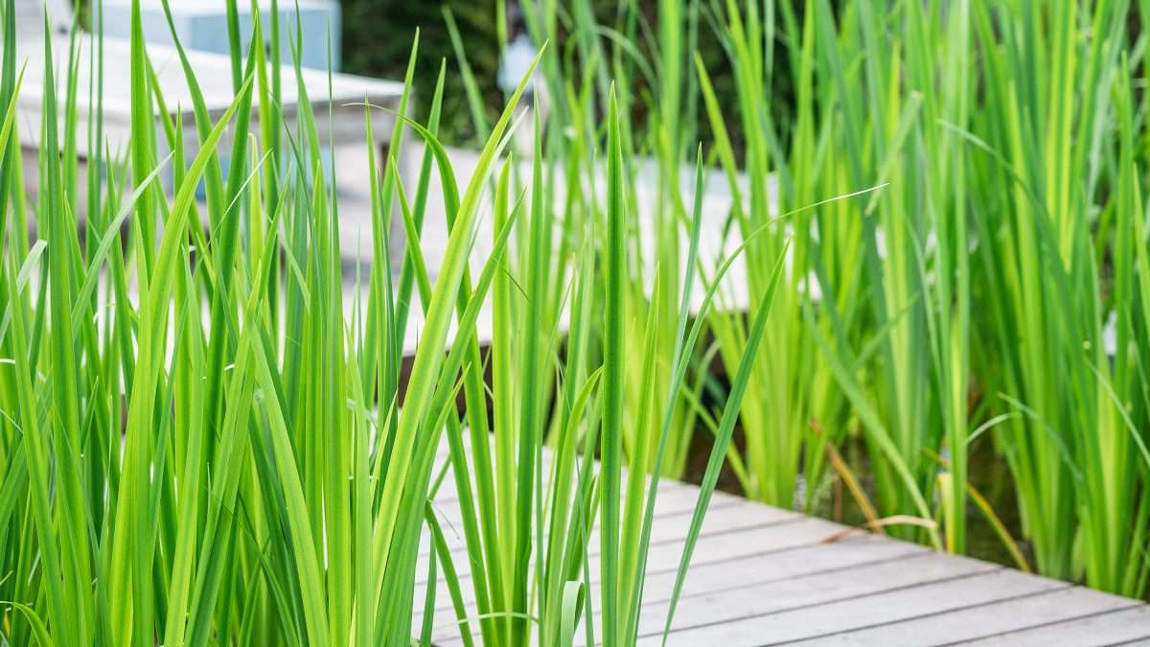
<question>Need depth of the wooden plank at [874, 607] from the camera. (Unit: metres) A rough figure will do.</question>
<answer>4.1 m</answer>
